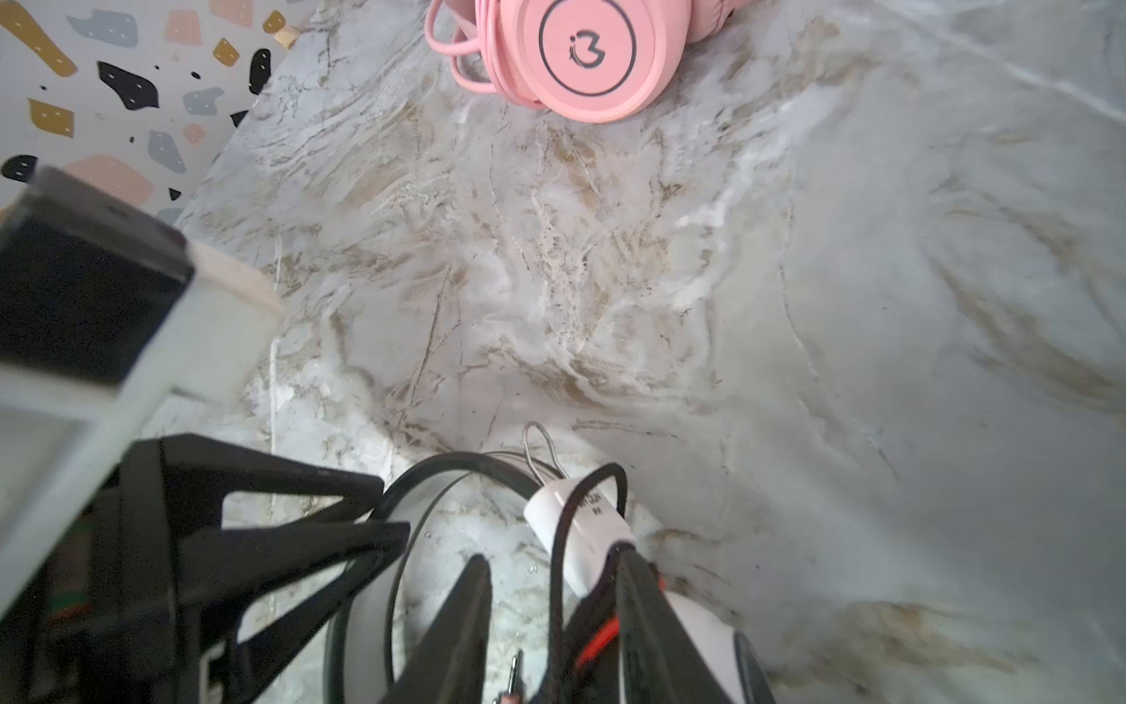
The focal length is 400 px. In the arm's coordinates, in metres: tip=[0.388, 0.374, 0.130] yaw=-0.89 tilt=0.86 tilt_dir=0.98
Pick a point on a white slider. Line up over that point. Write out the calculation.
White slider: pixel (575, 524)
Going straight down, the gripper lands at: (589, 553)
Error right in the image ≈ -0.005 m
Error up in the image ≈ 0.008 m
Image right, in the arm's axes = (cos(yaw), sin(yaw)) = (cos(-0.89), sin(-0.89)) = (0.629, -0.777)
Image up, in the arm's axes = (-sin(yaw), cos(yaw)) = (0.777, 0.629)
Move = error right · image right + error up · image up = -0.005 · (0.629, -0.777) + 0.008 · (0.777, 0.629) = (0.003, 0.009) m
New position = tip + move = (0.388, 0.374) + (0.003, 0.009) = (0.391, 0.383) m
Length of the move = √(0.003² + 0.009²) = 0.009 m
Already lined up (within 0.02 m)? 0.009 < 0.02, so yes
